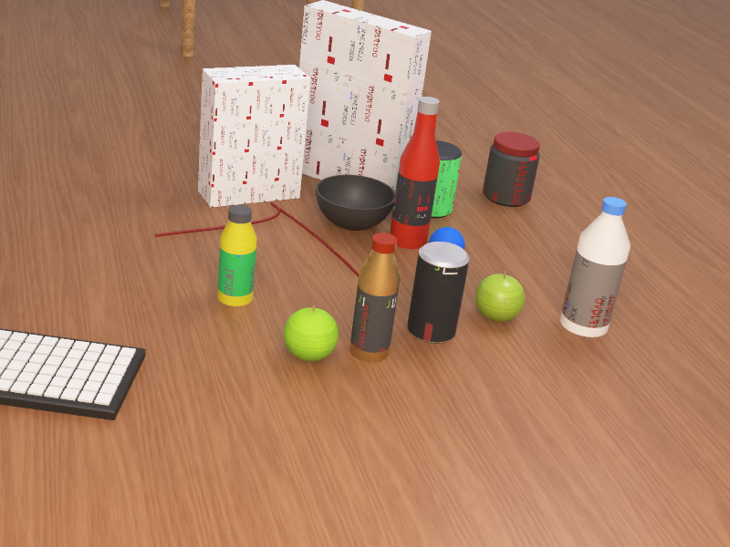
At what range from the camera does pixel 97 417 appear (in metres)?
1.150

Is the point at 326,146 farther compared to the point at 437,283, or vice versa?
the point at 326,146

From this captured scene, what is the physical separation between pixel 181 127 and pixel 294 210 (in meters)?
0.375

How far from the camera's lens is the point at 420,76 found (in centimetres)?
163.6

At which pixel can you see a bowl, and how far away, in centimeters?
[354, 197], 168.1 centimeters

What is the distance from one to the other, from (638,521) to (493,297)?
391mm

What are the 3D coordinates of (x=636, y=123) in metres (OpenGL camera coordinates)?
(0.581, 0.321, -2.212)

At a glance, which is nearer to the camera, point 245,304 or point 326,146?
point 245,304

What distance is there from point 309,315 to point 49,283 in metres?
0.376

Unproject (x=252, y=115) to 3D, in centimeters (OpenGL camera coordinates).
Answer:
(-17.3, 24.3, -159.0)

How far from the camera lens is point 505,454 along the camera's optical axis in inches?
46.41

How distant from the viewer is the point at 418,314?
1.350 metres

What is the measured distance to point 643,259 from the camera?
5.416 feet

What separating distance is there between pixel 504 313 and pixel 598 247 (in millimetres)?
153

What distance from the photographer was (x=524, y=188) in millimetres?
1750

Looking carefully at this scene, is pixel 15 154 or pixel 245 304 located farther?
pixel 15 154

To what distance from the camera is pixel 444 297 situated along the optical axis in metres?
1.326

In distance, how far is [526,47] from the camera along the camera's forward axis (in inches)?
103.04
